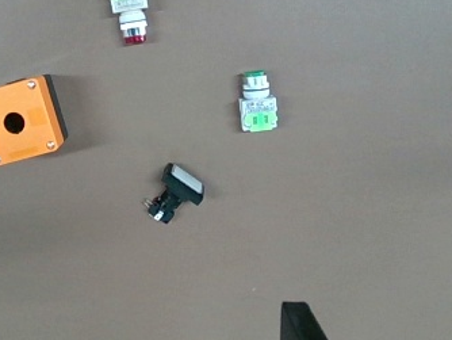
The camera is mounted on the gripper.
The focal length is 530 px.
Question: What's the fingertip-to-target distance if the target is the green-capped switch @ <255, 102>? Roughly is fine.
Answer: 42 cm

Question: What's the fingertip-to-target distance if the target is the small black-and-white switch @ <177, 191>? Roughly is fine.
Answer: 41 cm

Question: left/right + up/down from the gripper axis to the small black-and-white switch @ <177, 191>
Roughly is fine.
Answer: 3 cm to the right, 5 cm down

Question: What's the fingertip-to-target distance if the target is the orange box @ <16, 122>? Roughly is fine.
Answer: 40 cm

